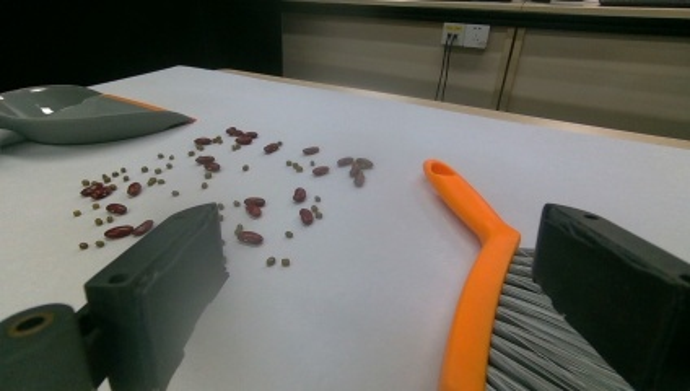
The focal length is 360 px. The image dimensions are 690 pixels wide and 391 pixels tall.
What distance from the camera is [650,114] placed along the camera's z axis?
3.911ft

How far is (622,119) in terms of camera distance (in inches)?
48.83

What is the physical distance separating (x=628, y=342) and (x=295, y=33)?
5.916 ft

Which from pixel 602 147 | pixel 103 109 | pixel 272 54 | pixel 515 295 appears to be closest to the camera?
pixel 515 295

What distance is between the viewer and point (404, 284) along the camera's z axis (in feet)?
0.613

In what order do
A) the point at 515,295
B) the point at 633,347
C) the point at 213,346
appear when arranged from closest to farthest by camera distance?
the point at 633,347 → the point at 213,346 → the point at 515,295

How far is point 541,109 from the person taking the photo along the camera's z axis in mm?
1356

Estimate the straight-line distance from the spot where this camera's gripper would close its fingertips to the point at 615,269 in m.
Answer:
0.064

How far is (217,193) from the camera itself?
26.7 cm

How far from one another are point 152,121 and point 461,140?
1.039ft

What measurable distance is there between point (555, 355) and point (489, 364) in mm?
31

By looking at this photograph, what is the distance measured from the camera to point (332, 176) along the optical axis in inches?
11.41

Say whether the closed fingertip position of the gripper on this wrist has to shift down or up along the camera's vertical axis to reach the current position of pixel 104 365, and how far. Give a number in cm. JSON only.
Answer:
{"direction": "down", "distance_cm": 2.3}

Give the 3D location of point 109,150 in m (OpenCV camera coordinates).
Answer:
(-0.222, -0.041, 0.332)

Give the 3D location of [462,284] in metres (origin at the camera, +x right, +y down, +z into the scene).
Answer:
(0.063, 0.048, 0.187)

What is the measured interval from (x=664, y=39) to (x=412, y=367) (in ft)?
4.827

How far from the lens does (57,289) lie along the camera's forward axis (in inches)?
7.22

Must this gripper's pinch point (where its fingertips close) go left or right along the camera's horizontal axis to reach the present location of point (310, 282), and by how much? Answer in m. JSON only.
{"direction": "left", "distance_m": 0.027}

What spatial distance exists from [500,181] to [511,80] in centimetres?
125.9

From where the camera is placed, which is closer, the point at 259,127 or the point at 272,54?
the point at 259,127

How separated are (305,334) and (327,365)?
0.019 metres

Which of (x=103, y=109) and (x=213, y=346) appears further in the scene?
(x=103, y=109)

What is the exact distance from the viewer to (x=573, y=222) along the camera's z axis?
0.073 m

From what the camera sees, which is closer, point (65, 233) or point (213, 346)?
point (213, 346)

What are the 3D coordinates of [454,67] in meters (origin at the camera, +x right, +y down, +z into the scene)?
(0.443, -0.509, 1.415)

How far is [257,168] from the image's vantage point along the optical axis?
0.300 m

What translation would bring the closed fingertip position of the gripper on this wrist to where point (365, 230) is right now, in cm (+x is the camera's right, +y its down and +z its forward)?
(0.5, 1.7, 11.5)
